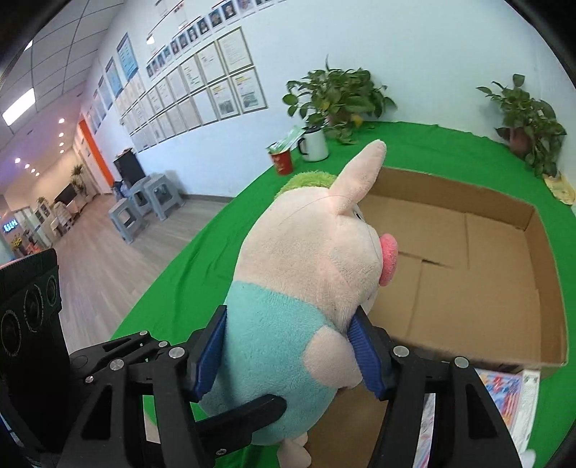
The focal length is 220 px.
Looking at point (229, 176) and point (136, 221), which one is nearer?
point (229, 176)

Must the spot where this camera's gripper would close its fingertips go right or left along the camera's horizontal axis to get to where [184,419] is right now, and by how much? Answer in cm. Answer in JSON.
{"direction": "left", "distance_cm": 3.1}

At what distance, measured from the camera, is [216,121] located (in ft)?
5.165

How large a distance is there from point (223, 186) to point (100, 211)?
4.568m

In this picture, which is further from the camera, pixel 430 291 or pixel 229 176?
pixel 229 176

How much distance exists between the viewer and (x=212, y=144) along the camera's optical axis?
1810mm

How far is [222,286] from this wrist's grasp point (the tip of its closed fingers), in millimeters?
334

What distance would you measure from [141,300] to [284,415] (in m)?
0.540

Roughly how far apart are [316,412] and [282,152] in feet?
2.302

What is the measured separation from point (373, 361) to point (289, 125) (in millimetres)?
1518

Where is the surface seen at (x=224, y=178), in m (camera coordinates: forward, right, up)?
(2.056, -0.636, 0.710)

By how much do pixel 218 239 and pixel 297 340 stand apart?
0.503m

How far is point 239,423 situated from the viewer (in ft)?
0.220

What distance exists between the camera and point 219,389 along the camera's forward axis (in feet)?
0.282

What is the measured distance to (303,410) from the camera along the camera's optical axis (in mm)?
90

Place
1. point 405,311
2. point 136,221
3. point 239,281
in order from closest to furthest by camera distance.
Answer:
point 239,281 → point 405,311 → point 136,221

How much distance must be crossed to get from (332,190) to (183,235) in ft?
7.713

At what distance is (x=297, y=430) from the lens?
3.53 inches

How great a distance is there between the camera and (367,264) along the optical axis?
10.9cm

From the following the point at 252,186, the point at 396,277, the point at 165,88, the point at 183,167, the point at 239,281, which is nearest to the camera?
the point at 239,281

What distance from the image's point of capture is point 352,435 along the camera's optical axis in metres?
0.197

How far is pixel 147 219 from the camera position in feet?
9.217

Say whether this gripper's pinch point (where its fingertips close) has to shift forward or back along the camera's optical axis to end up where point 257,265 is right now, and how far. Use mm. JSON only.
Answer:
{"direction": "back", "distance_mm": 20}

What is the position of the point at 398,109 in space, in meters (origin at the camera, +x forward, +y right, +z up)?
(0.890, 0.585, 0.743)

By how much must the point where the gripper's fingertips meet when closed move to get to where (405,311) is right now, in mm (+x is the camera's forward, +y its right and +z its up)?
(166, 178, -59)

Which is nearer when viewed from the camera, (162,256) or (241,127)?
(241,127)

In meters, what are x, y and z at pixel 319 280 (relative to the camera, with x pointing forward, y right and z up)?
(0.105, 0.015, -0.015)
